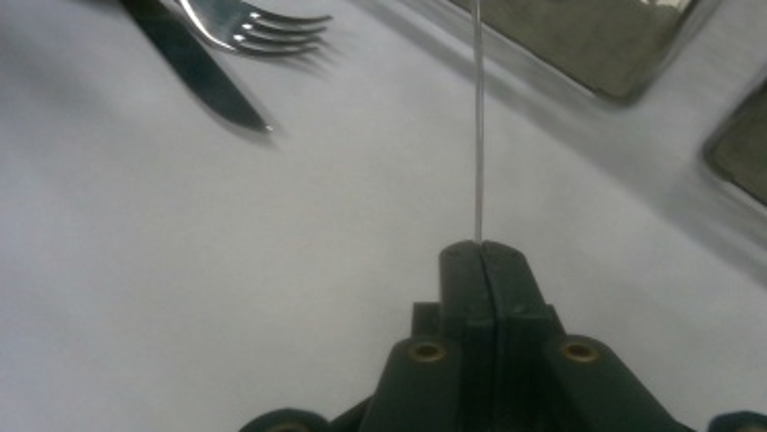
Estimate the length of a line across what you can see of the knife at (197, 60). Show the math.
Actual span ≈ 1.4 cm
Edges: (181, 75), (207, 52)
Span in the image = √((207 - 181)² + (75 - 52)²) = 35 px
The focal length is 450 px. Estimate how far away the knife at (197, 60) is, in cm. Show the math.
Depth = focal length × actual span / span in the image = 450 × 1.4 / 35 = 18.0 cm
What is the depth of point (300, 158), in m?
0.17
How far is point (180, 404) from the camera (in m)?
0.14
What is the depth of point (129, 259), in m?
0.16
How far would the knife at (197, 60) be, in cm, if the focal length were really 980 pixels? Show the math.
Depth = focal length × actual span / span in the image = 980 × 1.4 / 35 = 39.2 cm
